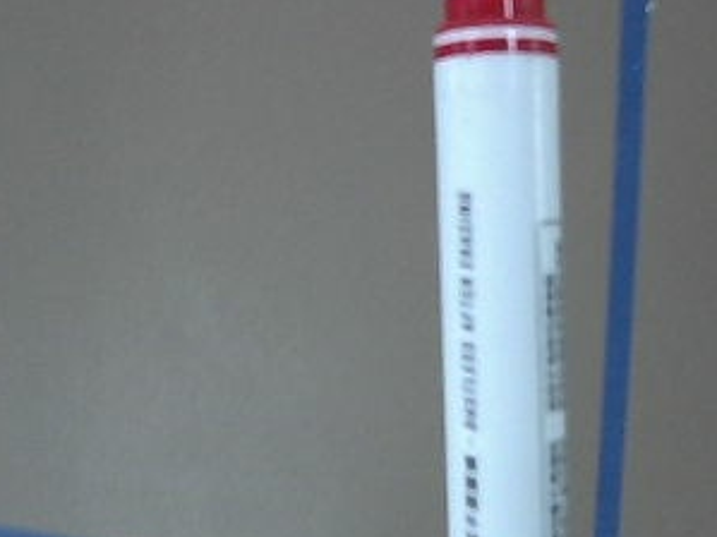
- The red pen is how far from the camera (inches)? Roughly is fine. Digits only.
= 5
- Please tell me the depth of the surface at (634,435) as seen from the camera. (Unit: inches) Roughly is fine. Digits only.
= 18
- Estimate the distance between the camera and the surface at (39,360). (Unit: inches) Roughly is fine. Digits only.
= 21
